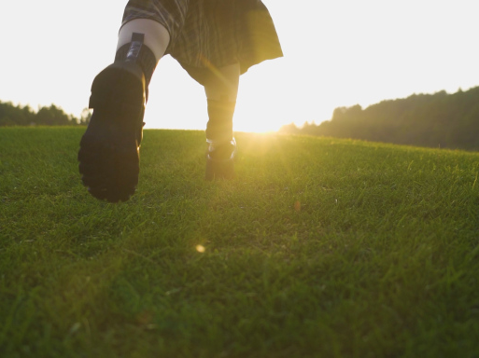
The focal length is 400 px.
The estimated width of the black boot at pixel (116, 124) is 9.2 cm.
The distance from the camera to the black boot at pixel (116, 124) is 69.6 cm.
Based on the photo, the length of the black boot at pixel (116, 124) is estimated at 29.0 cm.
